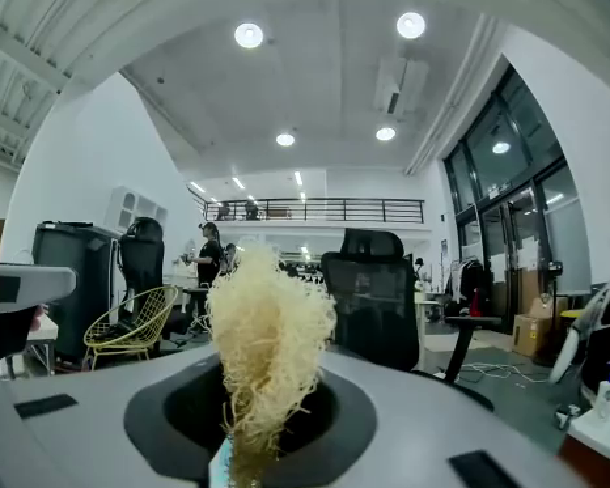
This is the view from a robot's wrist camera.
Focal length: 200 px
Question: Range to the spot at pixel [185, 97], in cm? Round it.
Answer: 422 centimeters, roughly.

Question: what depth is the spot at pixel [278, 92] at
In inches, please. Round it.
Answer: Maybe 179 inches.

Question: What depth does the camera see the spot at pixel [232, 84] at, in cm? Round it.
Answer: 416 centimeters, roughly.

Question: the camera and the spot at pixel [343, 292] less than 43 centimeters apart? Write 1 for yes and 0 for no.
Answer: 0

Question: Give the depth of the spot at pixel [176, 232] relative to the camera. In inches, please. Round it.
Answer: 133 inches or so.

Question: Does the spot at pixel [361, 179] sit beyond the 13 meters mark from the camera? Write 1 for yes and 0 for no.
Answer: 0

